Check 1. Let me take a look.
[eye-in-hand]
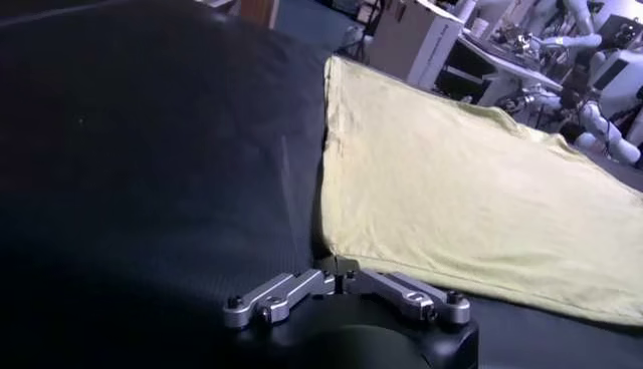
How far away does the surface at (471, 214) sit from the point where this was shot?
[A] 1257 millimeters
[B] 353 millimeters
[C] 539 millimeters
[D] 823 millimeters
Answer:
B
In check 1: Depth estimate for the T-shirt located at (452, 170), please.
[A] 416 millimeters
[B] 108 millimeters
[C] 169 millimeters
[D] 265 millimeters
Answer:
A
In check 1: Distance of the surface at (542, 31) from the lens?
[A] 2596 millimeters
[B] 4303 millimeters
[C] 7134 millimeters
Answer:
A
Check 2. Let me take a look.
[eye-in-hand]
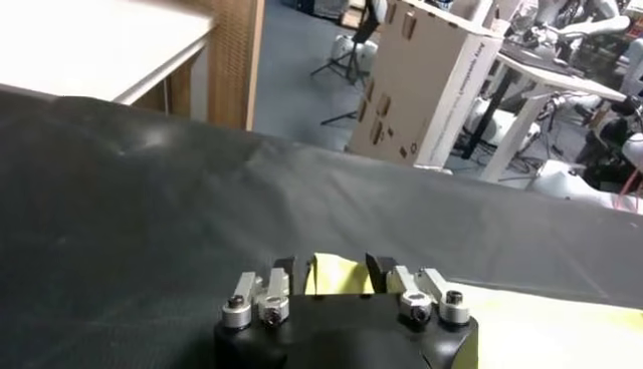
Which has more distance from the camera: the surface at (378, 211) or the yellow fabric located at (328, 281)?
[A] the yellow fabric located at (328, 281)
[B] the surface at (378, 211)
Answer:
B
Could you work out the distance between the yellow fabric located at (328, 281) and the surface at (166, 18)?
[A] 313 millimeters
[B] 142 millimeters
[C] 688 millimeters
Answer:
C
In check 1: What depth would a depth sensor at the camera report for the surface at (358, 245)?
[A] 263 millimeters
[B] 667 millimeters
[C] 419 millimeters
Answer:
A
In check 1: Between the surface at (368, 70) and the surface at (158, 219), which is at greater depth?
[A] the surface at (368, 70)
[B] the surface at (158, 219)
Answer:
A
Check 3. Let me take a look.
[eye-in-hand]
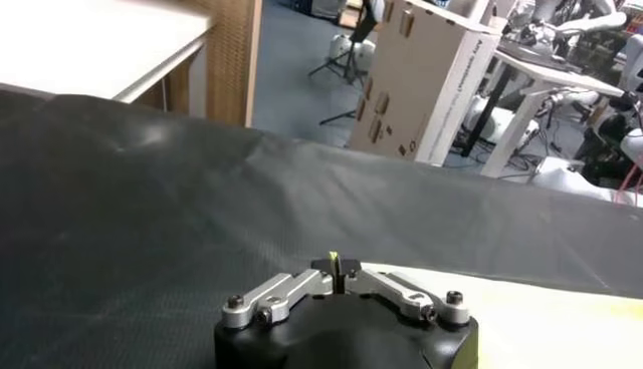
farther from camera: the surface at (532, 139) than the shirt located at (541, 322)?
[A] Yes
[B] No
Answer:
A
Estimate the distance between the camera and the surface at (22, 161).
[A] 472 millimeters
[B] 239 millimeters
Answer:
B
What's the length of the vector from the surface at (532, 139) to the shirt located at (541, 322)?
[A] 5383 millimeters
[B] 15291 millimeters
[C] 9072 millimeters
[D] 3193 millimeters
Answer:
D
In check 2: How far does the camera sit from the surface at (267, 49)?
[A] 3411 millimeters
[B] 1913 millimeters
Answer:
A
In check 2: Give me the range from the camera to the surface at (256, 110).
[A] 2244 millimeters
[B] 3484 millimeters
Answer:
A
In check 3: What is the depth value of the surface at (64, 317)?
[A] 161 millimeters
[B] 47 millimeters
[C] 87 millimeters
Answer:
A
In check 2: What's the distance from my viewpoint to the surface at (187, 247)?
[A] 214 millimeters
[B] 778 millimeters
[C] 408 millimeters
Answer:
A
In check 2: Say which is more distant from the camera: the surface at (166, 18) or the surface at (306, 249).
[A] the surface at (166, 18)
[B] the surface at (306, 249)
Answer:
A
